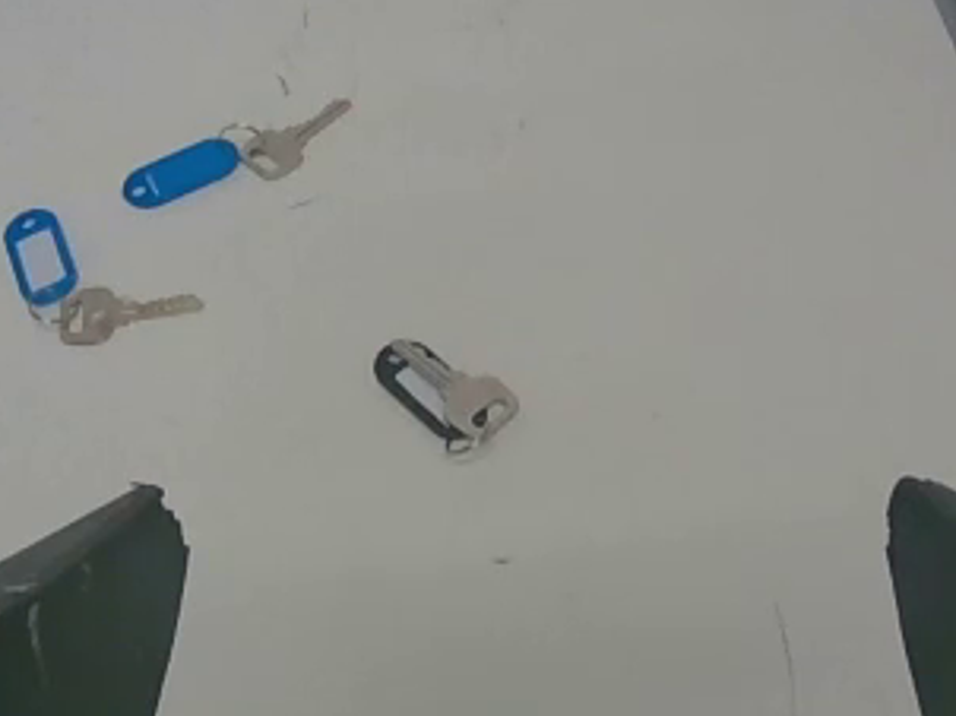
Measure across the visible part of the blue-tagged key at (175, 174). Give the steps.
True span ≈ 4.9 cm
Edges: (124, 196), (238, 149)
Span in the image = sqrt((238 - 124)^2 + (196 - 149)^2) = 123 px
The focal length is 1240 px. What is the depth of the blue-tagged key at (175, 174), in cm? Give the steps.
Distance from the camera = focal length * true span / span in the image = 1240 * 4.9 / 123 = 49.4 cm
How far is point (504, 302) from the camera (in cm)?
46.2
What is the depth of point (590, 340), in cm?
45.1
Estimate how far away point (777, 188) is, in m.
0.491
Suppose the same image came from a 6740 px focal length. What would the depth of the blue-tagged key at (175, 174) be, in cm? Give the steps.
Distance from the camera = focal length * true span / span in the image = 6740 * 4.9 / 123 = 268.5 cm
